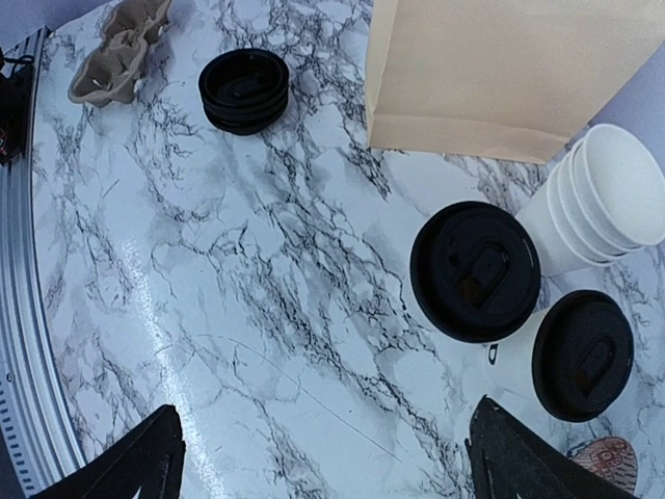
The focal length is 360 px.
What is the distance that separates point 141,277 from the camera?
0.316 meters

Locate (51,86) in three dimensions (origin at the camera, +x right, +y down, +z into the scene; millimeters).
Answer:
(-415, -243, 397)

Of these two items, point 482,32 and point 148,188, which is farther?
point 148,188

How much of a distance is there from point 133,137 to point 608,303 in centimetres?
47.5

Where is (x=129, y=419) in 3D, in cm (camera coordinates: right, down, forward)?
(-18.4, 16.3, 27.8)

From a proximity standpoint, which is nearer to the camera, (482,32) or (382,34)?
(482,32)

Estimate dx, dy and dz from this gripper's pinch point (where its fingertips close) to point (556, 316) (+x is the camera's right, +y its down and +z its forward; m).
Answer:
(0.146, -0.008, 0.098)

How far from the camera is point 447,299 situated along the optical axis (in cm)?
19.0

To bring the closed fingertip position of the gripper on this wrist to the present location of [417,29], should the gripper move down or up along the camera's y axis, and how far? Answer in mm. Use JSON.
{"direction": "up", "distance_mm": 194}

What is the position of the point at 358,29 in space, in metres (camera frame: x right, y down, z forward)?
(0.045, -0.282, 0.405)

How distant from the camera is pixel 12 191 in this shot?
34.8 cm

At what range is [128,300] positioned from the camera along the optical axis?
309 mm

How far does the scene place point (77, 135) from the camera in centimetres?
36.6

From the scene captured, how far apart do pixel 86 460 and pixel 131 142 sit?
0.349 metres

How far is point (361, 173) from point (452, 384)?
21.6cm

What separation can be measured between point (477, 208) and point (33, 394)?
1.510 ft

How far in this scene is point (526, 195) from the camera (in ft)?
1.112

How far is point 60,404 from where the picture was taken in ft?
0.917

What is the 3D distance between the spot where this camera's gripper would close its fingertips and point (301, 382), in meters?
0.208

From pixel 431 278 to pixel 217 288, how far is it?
19.6 centimetres

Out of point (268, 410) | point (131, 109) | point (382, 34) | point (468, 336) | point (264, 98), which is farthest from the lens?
point (131, 109)

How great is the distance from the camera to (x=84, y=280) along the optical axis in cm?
31.5

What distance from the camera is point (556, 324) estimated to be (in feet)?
0.619

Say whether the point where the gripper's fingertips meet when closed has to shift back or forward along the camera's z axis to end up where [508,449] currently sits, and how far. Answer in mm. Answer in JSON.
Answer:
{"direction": "back", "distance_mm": 23}

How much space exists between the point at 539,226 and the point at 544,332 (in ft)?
0.286

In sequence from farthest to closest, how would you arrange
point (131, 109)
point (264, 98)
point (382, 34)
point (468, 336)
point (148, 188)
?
1. point (131, 109)
2. point (148, 188)
3. point (264, 98)
4. point (382, 34)
5. point (468, 336)

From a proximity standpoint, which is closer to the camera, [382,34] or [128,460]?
[128,460]
